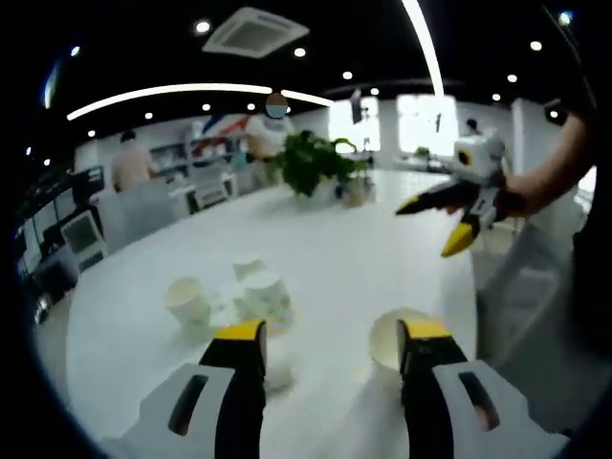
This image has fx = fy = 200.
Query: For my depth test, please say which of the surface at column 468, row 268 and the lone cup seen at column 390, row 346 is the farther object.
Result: the surface at column 468, row 268
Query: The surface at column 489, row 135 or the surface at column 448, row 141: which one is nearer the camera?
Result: the surface at column 489, row 135
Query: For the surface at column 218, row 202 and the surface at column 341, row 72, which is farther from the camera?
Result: the surface at column 341, row 72
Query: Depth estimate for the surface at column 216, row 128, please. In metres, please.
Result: 4.17 metres
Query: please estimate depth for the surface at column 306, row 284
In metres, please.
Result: 0.38 metres
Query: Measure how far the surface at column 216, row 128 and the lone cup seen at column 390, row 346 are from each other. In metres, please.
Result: 5.72 metres
